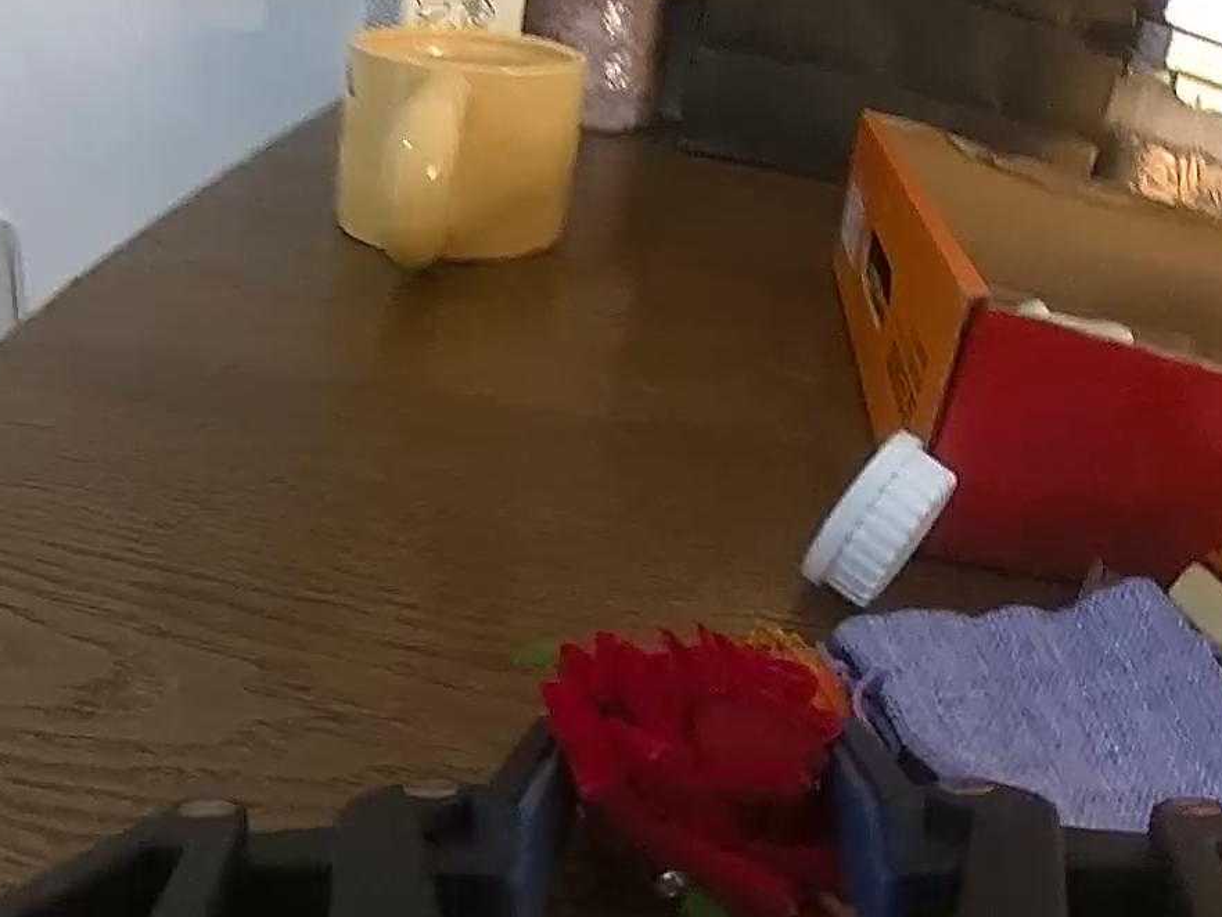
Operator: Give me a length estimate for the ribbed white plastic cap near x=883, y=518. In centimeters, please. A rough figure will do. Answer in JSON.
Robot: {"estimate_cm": 4}
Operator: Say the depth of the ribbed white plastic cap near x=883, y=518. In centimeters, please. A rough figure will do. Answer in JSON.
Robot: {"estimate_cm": 22}
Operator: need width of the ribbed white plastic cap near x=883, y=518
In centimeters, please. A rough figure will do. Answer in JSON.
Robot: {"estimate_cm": 2}
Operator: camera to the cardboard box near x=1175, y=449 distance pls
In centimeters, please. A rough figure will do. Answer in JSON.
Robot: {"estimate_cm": 24}
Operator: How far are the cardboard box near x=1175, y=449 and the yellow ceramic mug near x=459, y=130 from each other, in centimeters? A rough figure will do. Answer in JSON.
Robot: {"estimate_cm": 24}
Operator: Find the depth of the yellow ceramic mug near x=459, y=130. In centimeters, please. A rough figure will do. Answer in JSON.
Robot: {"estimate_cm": 33}
